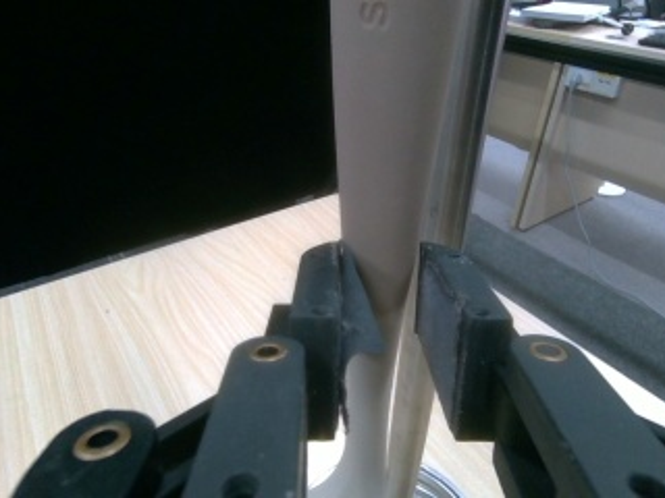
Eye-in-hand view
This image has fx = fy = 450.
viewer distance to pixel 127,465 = 54mm
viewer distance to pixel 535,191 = 1820mm
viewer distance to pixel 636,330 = 1467mm
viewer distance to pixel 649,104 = 1389mm
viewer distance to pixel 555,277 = 1686mm
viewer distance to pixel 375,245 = 94mm
